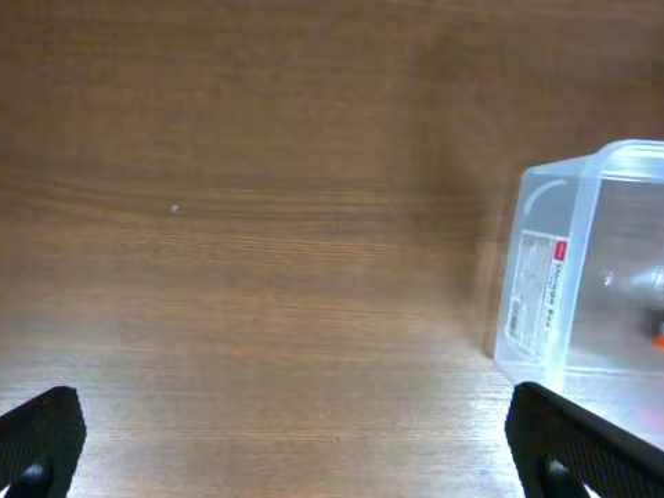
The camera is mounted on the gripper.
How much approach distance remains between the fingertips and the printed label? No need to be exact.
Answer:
Projected onto the approach axis, the distance from the fingertips to the printed label comes to 182 mm.
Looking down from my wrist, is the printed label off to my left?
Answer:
no
